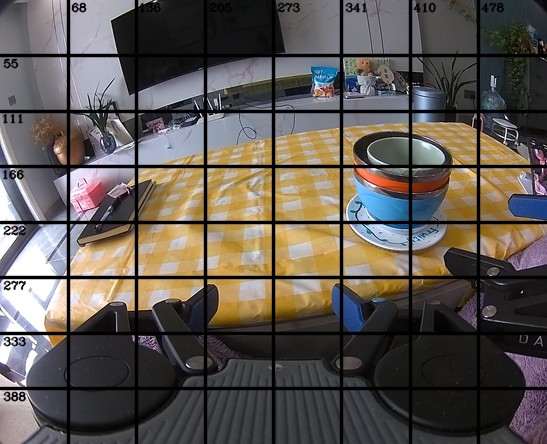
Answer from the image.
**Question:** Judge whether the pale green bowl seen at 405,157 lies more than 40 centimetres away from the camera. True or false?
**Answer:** False

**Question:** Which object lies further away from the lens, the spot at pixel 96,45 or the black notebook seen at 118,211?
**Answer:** spot at pixel 96,45

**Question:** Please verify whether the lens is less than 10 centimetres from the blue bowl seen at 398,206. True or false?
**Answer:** False

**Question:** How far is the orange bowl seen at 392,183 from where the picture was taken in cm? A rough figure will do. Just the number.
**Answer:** 25

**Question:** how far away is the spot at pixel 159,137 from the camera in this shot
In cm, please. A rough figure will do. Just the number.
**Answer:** 169

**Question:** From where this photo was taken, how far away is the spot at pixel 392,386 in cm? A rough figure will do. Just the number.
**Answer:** 5

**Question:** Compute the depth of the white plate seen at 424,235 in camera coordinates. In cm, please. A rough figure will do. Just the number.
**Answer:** 30

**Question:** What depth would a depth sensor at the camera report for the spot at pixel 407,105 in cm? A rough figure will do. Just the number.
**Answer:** 162

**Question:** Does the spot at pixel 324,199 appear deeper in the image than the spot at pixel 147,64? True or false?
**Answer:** False

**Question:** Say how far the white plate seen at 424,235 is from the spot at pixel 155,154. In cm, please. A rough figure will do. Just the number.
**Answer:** 192

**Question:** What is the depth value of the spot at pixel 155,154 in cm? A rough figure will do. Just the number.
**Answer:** 176

